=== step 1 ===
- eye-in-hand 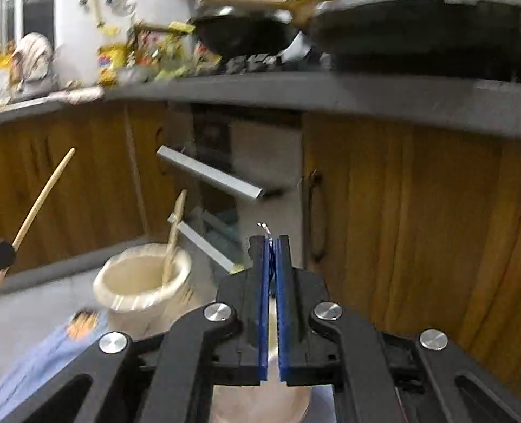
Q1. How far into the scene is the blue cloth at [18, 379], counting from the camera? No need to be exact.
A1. 286 mm

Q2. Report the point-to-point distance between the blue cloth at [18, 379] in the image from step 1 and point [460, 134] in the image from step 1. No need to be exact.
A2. 567 mm

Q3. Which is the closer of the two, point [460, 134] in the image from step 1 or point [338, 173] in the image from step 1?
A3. point [460, 134] in the image from step 1

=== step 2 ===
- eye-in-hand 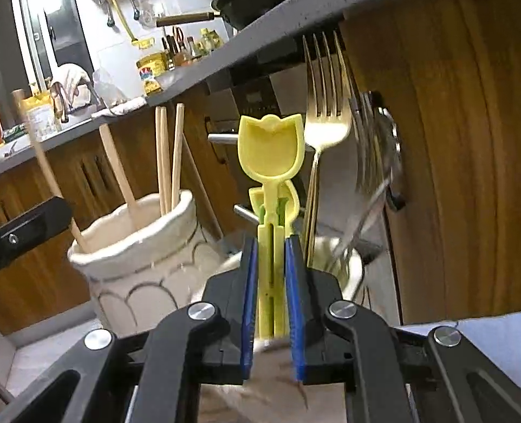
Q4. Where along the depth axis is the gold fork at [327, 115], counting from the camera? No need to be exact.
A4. 164 mm

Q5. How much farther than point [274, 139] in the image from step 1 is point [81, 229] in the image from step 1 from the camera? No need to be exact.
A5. 780 mm

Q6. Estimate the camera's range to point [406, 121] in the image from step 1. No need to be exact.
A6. 331 mm

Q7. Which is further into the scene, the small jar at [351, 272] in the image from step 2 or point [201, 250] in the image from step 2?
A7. point [201, 250] in the image from step 2

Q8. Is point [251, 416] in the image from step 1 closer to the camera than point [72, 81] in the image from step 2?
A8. yes

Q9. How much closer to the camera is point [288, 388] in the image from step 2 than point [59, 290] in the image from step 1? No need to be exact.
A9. 1133 mm

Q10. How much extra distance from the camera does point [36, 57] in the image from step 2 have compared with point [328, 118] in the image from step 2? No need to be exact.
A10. 1325 mm

